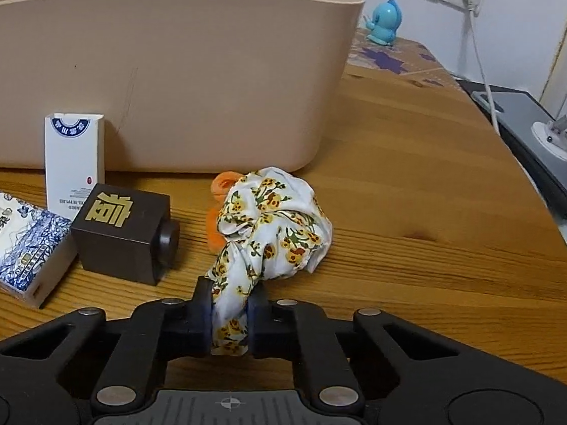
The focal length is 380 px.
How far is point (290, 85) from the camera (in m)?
0.188
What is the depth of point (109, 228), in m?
0.162
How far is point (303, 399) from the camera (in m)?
0.058
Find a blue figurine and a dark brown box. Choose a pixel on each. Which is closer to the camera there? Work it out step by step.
Blue figurine: pixel (384, 23), depth ≈ 47.8 cm
Dark brown box: pixel (124, 230), depth ≈ 16.1 cm
Compare the depths: 16.1 < 47.8
Closer: dark brown box
